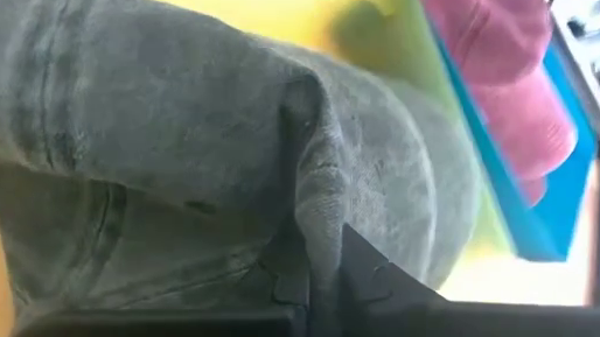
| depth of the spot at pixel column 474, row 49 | 0.24m. |
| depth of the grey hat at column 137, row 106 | 0.10m. |
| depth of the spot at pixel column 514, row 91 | 0.27m. |
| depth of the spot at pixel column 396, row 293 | 0.06m. |
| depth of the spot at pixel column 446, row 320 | 0.04m. |
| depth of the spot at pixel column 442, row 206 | 0.17m. |
